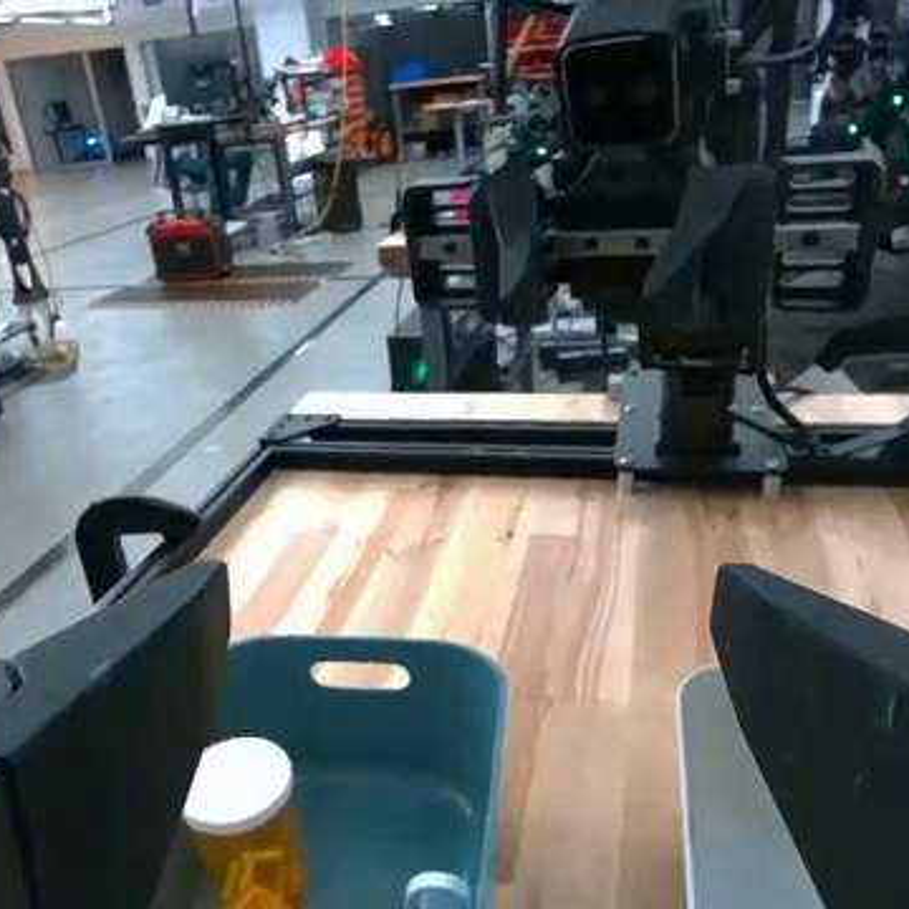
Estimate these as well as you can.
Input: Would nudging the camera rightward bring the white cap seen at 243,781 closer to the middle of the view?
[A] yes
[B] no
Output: B
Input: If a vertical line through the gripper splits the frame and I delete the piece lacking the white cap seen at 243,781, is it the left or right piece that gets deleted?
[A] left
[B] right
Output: B
